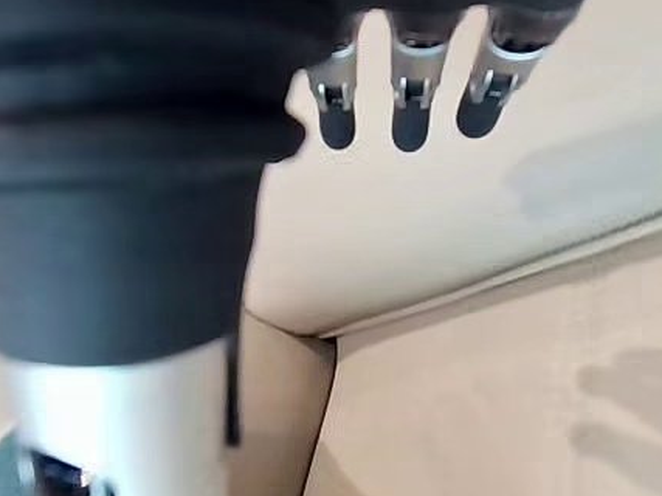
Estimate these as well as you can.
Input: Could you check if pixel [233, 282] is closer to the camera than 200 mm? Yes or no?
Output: yes
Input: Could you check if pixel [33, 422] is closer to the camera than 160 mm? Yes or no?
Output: yes
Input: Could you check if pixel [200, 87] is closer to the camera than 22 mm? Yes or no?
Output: no
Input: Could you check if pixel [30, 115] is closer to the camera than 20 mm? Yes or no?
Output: no
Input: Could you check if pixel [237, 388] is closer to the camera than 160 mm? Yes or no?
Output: yes
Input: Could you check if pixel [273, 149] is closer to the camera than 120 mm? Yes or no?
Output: yes
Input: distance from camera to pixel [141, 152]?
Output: 51 mm
